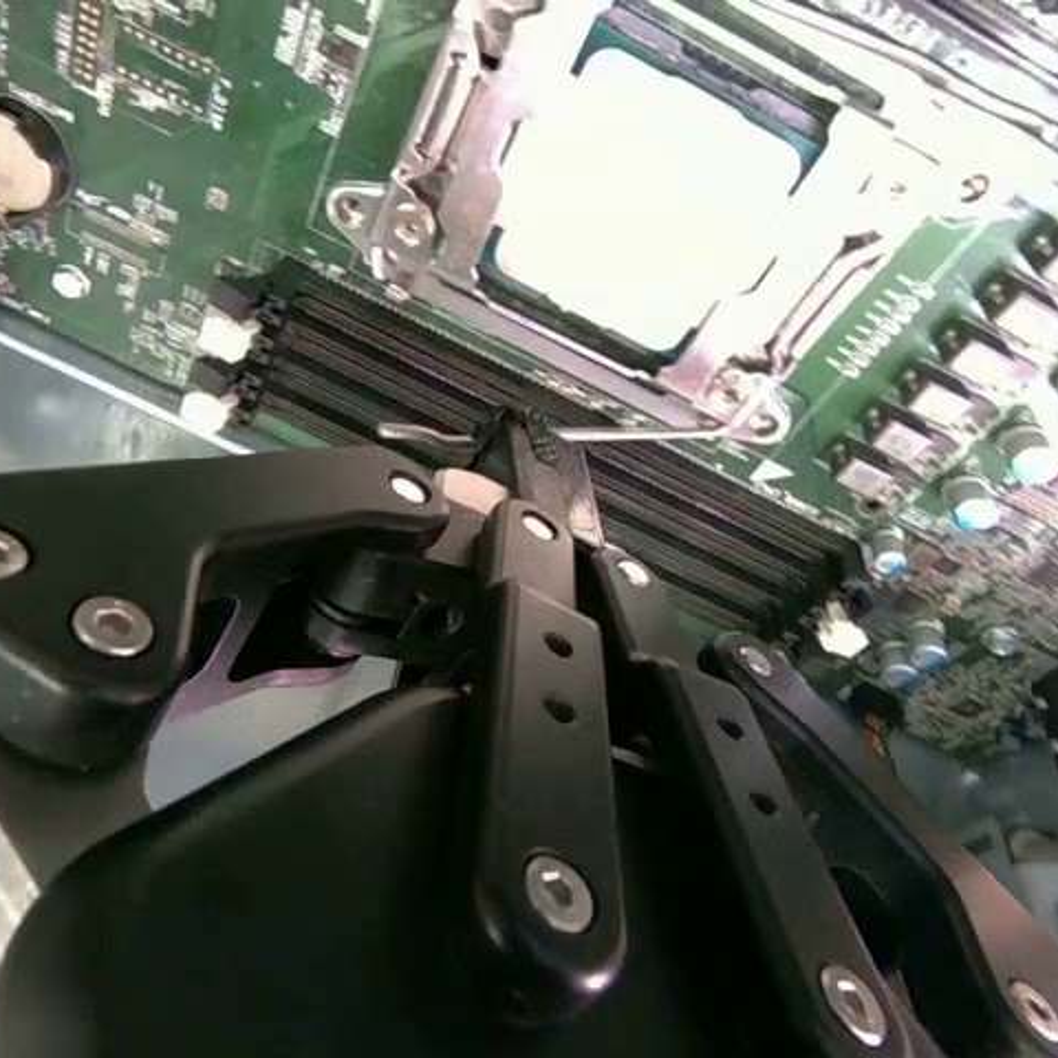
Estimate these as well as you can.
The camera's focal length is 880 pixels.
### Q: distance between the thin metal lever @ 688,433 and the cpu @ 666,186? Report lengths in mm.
Approx. 51 millimetres.

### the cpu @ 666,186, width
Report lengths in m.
Approx. 0.048 metres.

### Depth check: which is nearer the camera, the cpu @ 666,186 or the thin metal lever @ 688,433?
The cpu.

